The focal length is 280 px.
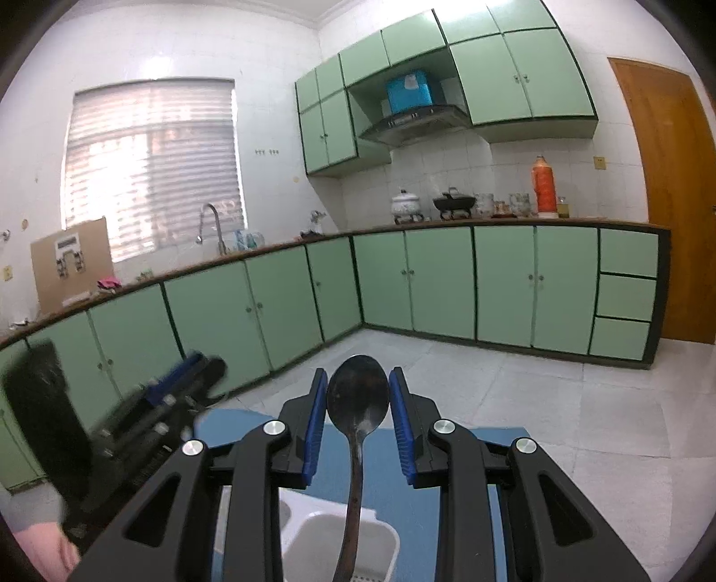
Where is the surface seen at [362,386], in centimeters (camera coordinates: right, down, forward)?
(0.2, 3.5, 11.7)

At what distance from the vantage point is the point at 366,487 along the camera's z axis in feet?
0.999

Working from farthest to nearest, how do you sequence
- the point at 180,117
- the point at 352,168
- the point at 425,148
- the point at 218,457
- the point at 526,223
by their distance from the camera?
the point at 352,168, the point at 425,148, the point at 180,117, the point at 526,223, the point at 218,457

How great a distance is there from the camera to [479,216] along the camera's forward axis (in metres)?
1.563

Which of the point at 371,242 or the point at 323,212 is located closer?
the point at 371,242

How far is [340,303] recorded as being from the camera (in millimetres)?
2057

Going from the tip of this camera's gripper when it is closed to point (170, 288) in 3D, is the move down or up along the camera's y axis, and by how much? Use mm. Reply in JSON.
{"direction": "up", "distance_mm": 119}

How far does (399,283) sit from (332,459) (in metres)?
1.623

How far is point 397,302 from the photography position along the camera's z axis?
1.969m

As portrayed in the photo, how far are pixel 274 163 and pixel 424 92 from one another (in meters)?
1.361

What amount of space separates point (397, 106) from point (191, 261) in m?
1.872

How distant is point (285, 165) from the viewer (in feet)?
7.085

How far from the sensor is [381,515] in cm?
25.6

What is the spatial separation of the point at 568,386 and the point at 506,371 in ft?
1.214

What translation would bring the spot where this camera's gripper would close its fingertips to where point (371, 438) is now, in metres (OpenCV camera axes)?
(0.020, 0.170, 0.265)

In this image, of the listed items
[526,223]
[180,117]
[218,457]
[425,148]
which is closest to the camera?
[218,457]

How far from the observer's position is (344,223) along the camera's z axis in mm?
2744

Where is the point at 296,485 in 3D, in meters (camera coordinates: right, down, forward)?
(-0.017, 0.050, 0.063)

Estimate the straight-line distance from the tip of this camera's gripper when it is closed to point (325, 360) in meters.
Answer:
1.727

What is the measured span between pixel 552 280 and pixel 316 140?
7.012 ft

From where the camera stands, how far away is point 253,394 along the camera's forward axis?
4.873 ft

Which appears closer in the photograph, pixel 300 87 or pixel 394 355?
pixel 394 355

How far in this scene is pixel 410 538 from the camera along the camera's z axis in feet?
0.710

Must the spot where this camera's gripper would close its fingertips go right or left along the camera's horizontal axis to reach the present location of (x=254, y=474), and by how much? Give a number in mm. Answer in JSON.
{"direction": "left", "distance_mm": 26}

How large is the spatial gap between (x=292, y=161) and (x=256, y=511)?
8.570 ft

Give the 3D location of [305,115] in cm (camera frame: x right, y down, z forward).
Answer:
(-48.6, -177.5, 209.2)
